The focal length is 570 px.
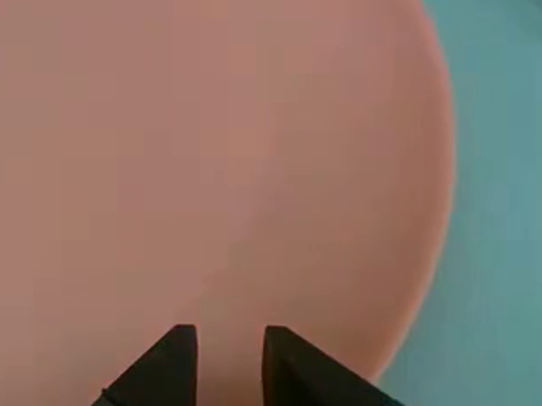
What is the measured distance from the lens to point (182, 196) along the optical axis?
0.150m

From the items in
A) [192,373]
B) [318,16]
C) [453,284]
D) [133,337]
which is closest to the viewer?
[192,373]

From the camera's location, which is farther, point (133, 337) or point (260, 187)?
point (260, 187)

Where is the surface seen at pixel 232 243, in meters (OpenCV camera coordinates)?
(-0.010, 0.010, 0.144)

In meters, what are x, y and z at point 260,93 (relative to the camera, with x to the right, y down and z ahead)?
(-0.004, -0.031, 0.167)

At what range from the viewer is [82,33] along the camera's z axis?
0.558 feet

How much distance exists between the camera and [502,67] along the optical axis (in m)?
0.195

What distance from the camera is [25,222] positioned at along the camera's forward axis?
0.140 metres

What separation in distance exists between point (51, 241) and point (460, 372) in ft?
0.343

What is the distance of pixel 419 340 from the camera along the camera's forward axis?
0.460ft

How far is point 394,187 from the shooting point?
0.147 m

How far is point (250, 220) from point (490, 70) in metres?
0.097

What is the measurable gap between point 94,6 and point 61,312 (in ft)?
0.326

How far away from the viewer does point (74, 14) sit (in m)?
0.173

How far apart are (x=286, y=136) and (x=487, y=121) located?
6.3 centimetres

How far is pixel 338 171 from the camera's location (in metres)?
0.152

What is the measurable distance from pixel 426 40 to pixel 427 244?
58 mm

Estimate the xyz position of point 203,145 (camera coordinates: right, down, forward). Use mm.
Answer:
(-20, -16, 159)

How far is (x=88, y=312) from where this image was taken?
0.129m

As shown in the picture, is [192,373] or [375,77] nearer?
[192,373]

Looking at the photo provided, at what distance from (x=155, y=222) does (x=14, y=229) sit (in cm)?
3.7

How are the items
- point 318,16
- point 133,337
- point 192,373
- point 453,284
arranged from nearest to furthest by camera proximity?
point 192,373 → point 133,337 → point 453,284 → point 318,16

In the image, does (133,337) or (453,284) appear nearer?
(133,337)
